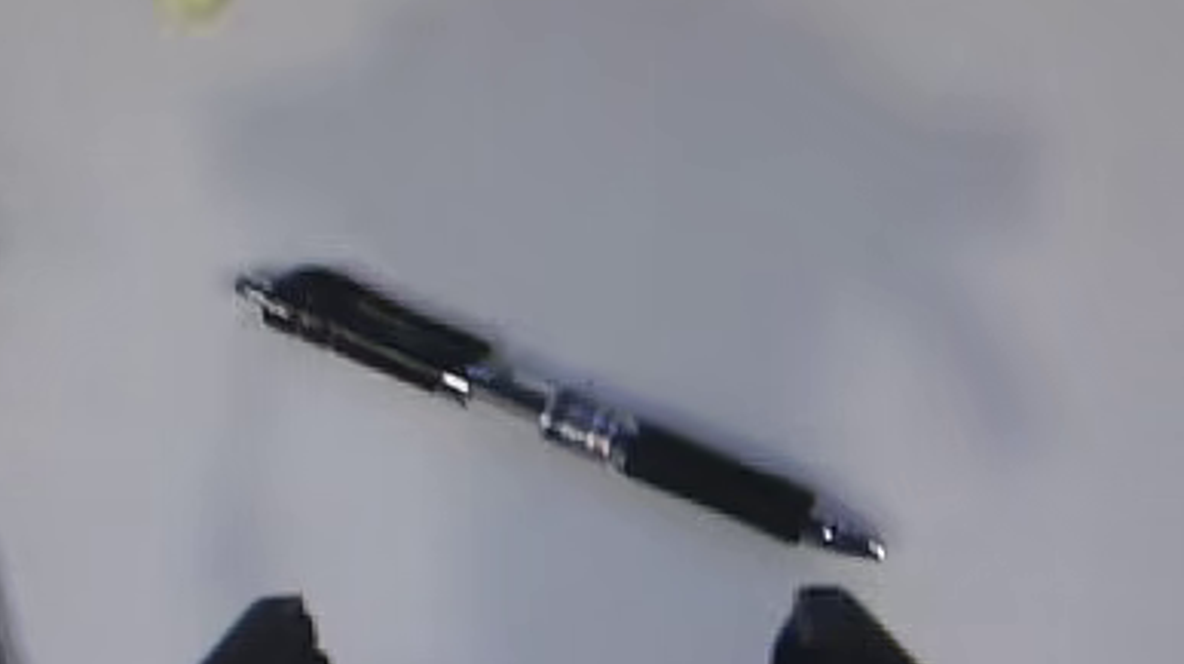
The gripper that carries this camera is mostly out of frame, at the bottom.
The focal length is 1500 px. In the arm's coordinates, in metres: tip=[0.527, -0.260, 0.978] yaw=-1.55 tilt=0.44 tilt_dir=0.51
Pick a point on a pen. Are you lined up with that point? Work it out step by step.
Pen: pixel (316, 304)
Going straight down, the gripper lands at: (724, 407)
Offset right in the image ≈ -0.087 m
Offset up in the image ≈ 0.022 m
Image right, in the arm's axes = (cos(yaw), sin(yaw)) = (cos(-1.55), sin(-1.55)) = (0.021, -1.000)
Image up, in the arm's axes = (-sin(yaw), cos(yaw)) = (1.000, 0.021)
Move = offset right × image right + offset up × image up = -0.087 × (0.021, -1.000) + 0.022 × (1.000, 0.021) = (0.020, 0.087) m
Goal = tip + move = (0.527, -0.260) + (0.020, 0.087) = (0.547, -0.173) m
Length of the move = √(0.020² + 0.087²) = 0.089 m
Lined up (within 0.02 m)? 0.089 ≥ 0.02, so no
